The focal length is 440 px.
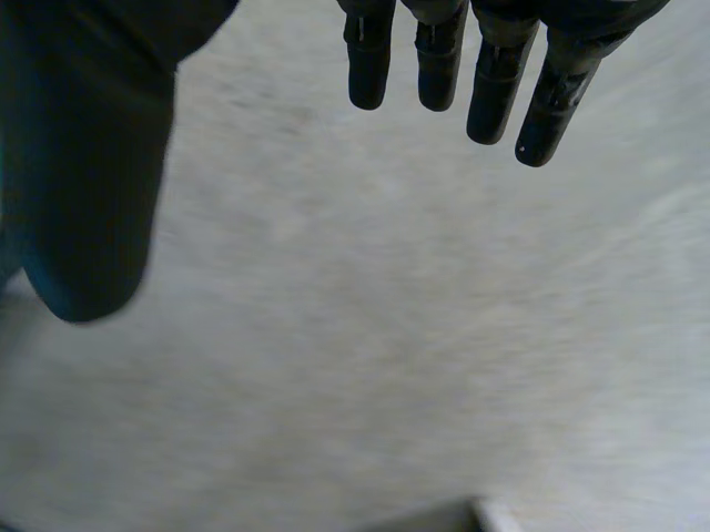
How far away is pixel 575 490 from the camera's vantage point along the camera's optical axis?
3.261ft

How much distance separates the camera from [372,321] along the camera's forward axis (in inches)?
29.11

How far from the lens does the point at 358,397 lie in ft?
2.639

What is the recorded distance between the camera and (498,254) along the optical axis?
0.720 metres

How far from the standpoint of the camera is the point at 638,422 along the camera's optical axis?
93.0 cm

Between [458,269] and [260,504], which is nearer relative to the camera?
[458,269]

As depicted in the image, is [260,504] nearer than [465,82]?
No

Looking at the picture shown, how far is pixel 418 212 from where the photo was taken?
26.40 inches

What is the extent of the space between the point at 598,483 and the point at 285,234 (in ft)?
3.052

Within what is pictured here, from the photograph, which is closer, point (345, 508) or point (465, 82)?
point (465, 82)

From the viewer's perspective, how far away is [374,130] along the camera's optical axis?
0.611 metres

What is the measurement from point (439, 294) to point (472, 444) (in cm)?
37.6

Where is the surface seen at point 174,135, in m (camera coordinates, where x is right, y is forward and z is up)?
(-0.233, 0.576, 0.168)

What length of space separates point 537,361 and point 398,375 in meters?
0.270

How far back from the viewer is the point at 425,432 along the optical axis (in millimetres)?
866

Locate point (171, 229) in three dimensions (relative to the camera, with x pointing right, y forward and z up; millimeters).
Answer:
(-259, 629, 47)

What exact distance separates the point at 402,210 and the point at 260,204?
0.693 ft

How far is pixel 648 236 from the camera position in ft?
2.437

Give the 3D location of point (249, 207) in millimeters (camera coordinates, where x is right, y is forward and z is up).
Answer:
(-147, 632, 79)

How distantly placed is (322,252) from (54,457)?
611 millimetres

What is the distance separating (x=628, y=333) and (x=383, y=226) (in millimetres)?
538
